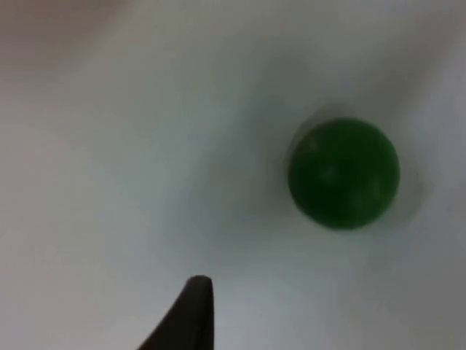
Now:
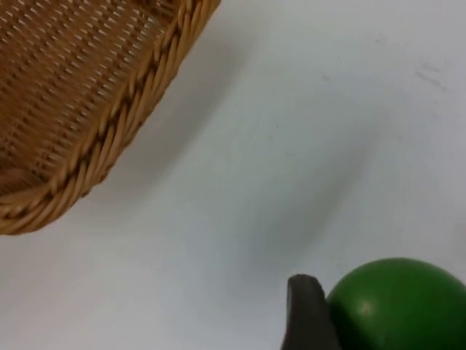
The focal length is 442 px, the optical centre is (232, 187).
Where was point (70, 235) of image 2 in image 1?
out of view
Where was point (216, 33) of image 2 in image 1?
out of view
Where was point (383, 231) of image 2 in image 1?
out of view
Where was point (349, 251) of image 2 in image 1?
[436, 163]
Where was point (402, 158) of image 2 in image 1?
out of view
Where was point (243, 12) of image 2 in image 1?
out of view
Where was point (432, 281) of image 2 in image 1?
on the gripper
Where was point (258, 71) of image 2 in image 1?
out of view
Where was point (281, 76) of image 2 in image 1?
out of view
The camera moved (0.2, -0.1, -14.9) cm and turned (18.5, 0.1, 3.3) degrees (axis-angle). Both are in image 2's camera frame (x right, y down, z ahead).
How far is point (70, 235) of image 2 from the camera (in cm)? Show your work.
Match in image 1: out of view, so can't triangulate
Estimated depth ≈ 35.5 cm
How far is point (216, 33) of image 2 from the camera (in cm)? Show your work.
Match in image 1: out of view, so can't triangulate
Estimated depth ≈ 41.5 cm
